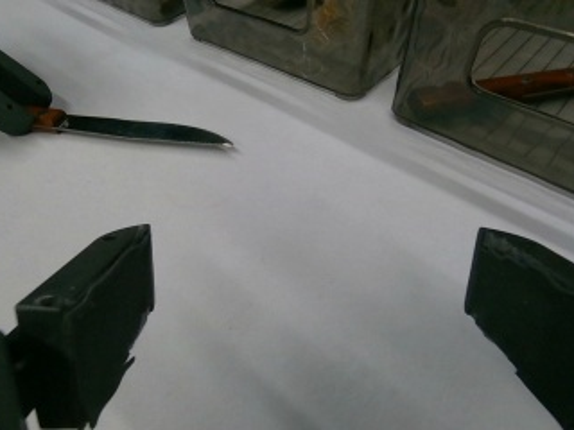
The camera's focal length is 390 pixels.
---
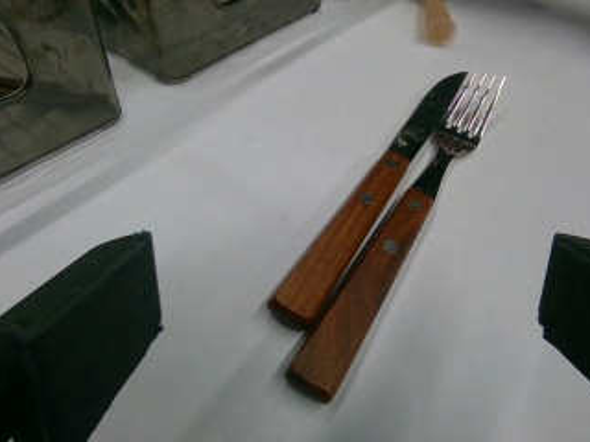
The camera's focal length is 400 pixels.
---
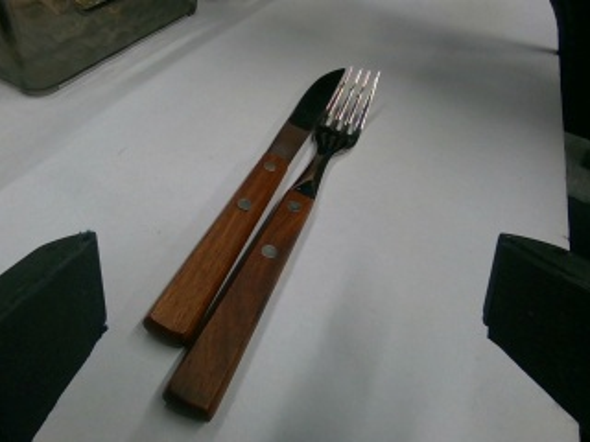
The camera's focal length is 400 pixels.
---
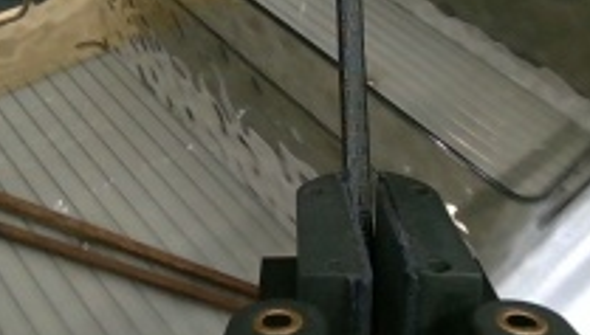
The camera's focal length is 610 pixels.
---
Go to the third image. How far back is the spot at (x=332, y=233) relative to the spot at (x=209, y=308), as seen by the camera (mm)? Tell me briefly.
Close to 43 mm.
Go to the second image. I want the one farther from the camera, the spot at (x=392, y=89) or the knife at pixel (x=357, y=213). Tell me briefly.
The spot at (x=392, y=89), by depth.
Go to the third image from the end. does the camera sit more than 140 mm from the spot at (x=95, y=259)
no
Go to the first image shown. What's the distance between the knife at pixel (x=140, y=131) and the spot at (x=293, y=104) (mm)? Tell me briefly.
Looks like 88 mm.
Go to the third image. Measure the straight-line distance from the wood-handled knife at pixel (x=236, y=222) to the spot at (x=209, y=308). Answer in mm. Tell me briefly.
~38 mm
